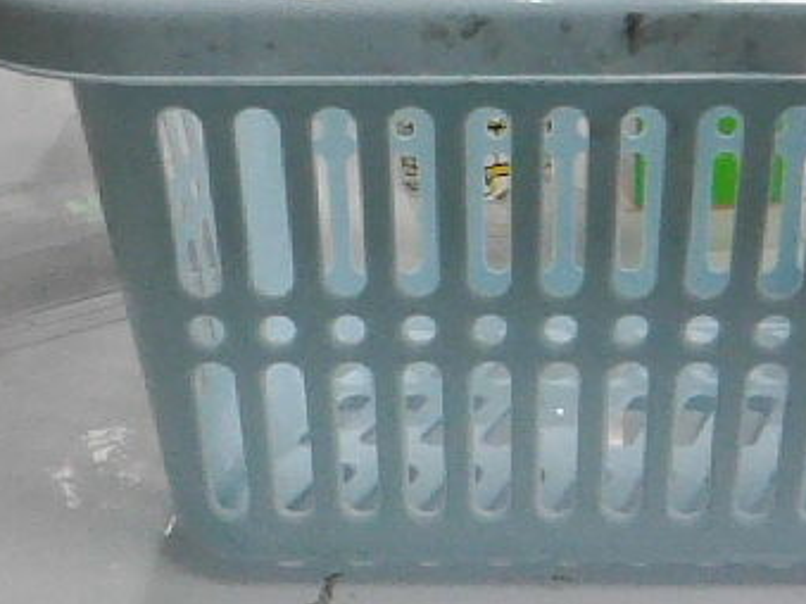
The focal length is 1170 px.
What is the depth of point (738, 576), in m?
0.362
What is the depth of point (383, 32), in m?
0.258
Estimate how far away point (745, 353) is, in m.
0.316
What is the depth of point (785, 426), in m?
0.327
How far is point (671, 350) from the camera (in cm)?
31.6
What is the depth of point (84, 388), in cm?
46.8
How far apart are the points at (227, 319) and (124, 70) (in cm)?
7.8
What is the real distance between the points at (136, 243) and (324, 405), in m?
0.067
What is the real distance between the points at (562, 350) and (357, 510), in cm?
8.1
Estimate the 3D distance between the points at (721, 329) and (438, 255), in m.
0.078
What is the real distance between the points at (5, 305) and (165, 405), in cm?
24.2
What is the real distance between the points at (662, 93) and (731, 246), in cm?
4.5
